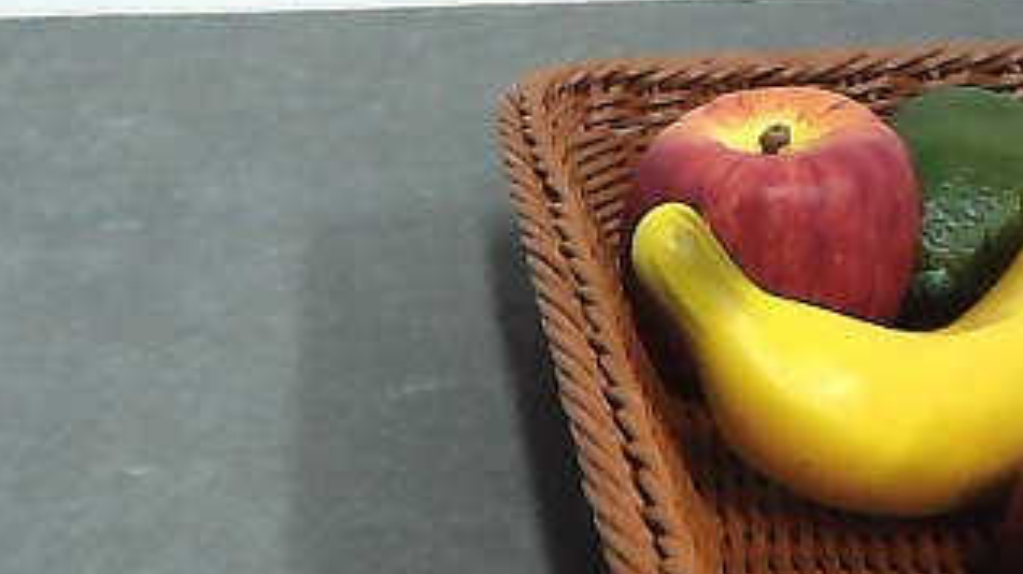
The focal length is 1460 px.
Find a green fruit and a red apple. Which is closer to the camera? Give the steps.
Green fruit: at (992, 156), depth ≈ 36.9 cm
Red apple: at (798, 172), depth ≈ 33.5 cm
Depths: 33.5 < 36.9
Answer: red apple
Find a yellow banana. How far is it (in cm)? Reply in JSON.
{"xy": [876, 420], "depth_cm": 29.7}
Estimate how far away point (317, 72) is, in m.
0.629
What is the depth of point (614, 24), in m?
0.669
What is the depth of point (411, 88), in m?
0.609
